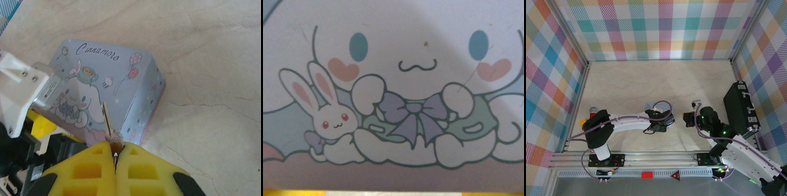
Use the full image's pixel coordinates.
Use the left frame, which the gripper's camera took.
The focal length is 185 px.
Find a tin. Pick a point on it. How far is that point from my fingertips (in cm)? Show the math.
Where the fingertips would meet: at (116, 152), depth: about 9.4 cm
Tin: at (104, 78), depth: about 21.9 cm
Ahead = object depth - fingertip depth = 21.9 - 9.4 = 12.5 cm
Right of the fingertips: about -1.3 cm
Down from the fingertips: about -4.1 cm
Straight-line distance = sqrt(ahead^2 + right^2 + down^2) = sqrt(12.5^2 + (-1.3)^2 + (-4.1)^2) = 13.2 cm
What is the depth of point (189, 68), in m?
0.270
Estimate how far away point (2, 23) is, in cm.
69.3
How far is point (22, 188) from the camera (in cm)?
15.8
